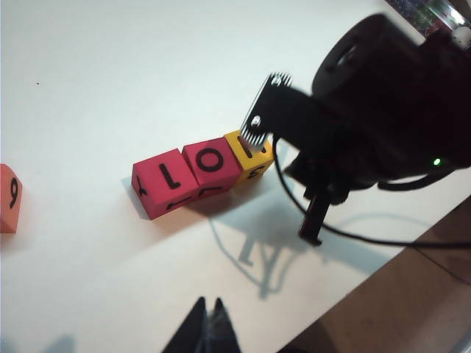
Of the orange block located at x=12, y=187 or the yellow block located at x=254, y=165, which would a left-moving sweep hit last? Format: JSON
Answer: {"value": "the orange block"}
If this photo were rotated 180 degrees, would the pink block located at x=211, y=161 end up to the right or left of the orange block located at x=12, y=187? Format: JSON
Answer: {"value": "left"}
